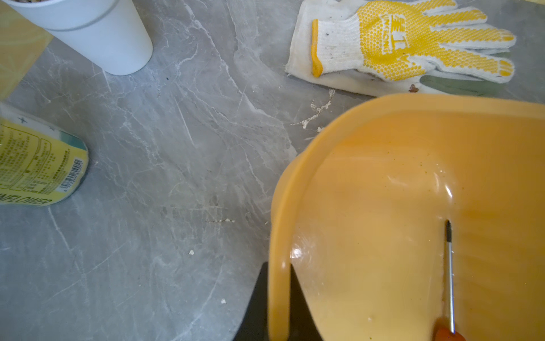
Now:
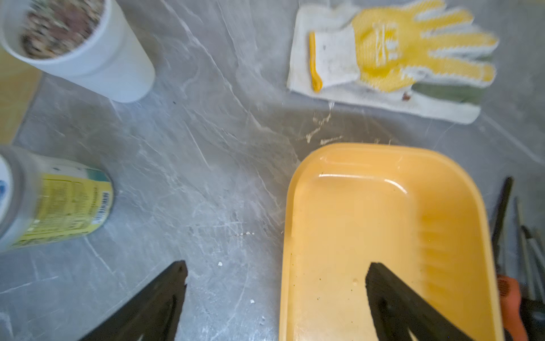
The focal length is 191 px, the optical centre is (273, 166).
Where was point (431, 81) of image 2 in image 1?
[441, 74]
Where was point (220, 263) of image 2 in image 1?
[191, 252]
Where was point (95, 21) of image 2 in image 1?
out of view
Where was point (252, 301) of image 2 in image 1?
[223, 301]
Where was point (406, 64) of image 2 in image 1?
[414, 53]
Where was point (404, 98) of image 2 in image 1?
[412, 90]
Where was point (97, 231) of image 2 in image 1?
[62, 202]
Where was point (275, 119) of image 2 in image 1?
[270, 102]
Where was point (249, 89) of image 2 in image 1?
[245, 71]
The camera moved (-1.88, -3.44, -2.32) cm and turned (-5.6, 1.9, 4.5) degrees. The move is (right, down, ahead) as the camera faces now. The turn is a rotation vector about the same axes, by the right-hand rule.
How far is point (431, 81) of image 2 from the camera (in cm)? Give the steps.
Match in image 1: (441, 74)
Lens distortion: small, but non-square pixels can throw off triangulation
Estimated depth ≈ 23.5 cm
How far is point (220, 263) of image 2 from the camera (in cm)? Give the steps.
Match in image 1: (191, 252)
Lens distortion: small
Corrected for the turn = (191, 252) rotated by (5.6, -1.9, -4.5) degrees = (193, 238)
Shift in x = 193 - 220 = -27 px
Pixels from centre = 193 - 273 = -80 px
Depth = (focal length · move right - pixels from centre · move ahead) / shift = (191 · (-1.88) - (-80) · (-2.32)) / (-27) = (-359.08 - 185.6) / (-27) = -544.68 / (-27) = 20.2 cm
